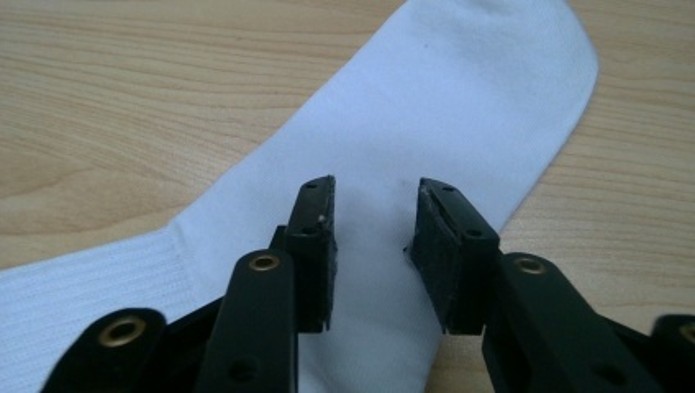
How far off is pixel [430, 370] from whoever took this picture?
approximately 9.5 cm

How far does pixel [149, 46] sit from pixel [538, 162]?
approximately 16.1 cm

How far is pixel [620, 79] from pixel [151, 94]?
approximately 18.4 cm

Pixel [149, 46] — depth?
approximately 15.0 cm

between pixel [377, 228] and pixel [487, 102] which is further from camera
pixel [487, 102]

